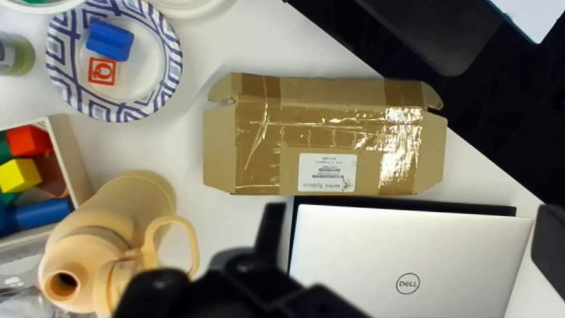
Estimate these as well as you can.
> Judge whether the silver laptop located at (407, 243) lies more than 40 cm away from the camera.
yes
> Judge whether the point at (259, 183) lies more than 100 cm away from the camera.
no
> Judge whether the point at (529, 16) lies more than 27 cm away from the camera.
yes
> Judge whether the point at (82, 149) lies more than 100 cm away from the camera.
no
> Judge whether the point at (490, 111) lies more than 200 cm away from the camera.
no
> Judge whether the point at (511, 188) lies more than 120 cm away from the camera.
no
